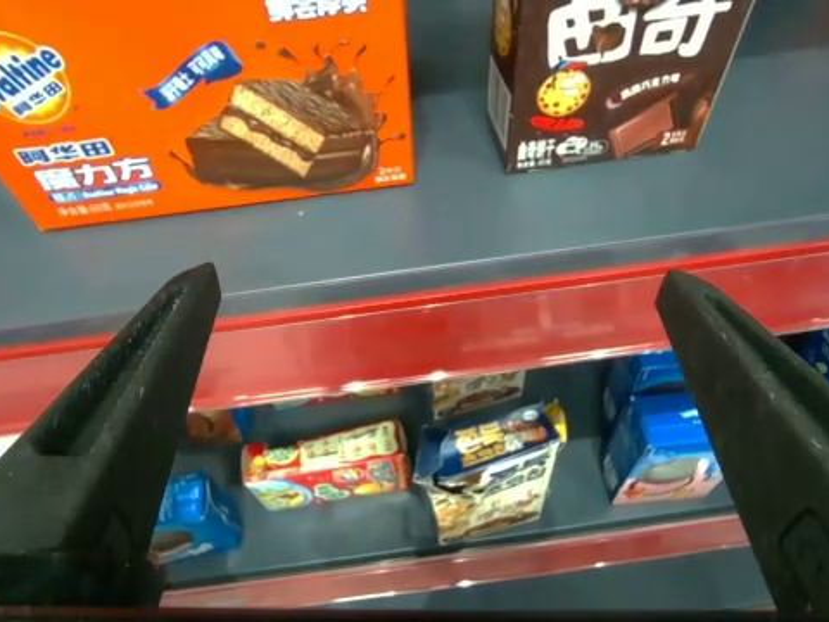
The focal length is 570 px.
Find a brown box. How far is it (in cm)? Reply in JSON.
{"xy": [612, 78], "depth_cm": 22.9}
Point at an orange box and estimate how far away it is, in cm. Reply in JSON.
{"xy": [170, 104], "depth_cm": 21.3}
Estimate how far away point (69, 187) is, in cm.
23.6
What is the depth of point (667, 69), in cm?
23.1
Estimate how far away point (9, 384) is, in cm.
22.3
